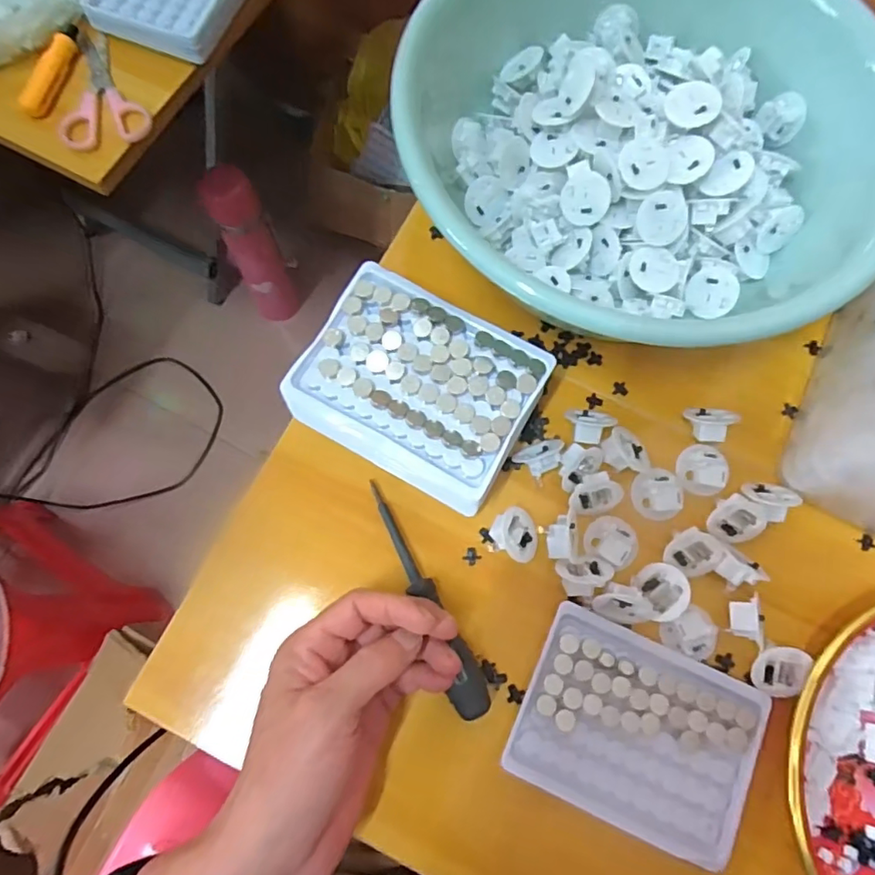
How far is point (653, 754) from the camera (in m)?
0.308
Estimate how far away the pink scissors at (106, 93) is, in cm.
42.8
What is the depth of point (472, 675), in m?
0.315
